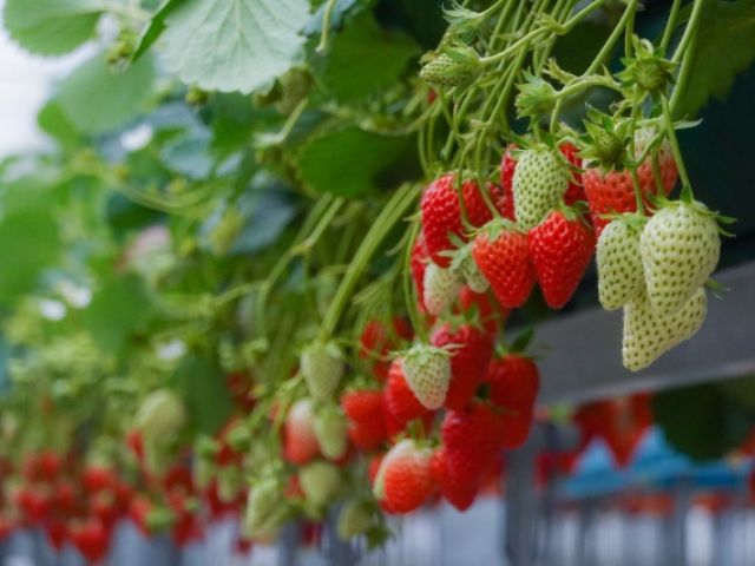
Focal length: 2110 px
Prompt: narrower than 1.4 cm, the strawberry near (678, 254)? Yes or no?
Response: No.

Prompt: What's the actual width across the red strawberry near (560, 255) (centimeters)? Round it.
Response: 2 cm.

Prompt: Measure the red strawberry near (560, 255) for me, longest side. I need it in centimeters. Round it.
Response: 4 cm.

